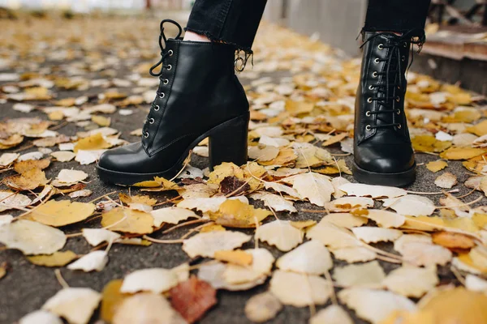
<question>Please tell me how long the pale beige leaf at (213, 242) is. (Unit: inches) Number only.</question>
<answer>3.4</answer>
<question>What's the 3D distance the block heel at (229, 142) to the platform sole at (218, 152), in inches? Number only.</question>
<answer>0.9</answer>
<question>Estimate the physical length of the yellow leaf at (239, 215) from the picture. (Unit: inches) Number only.</question>
<answer>3.3</answer>
<question>Is the block heel's width under 2 inches? True or false?</question>
<answer>false</answer>
<question>What depth would a depth sensor at the camera report for the black leather boot at (185, 113), in inches? Number only.</question>
<answer>32.6</answer>
<question>Could you tell me how long the block heel is in the real world, in inches? Number only.</question>
<answer>4.1</answer>
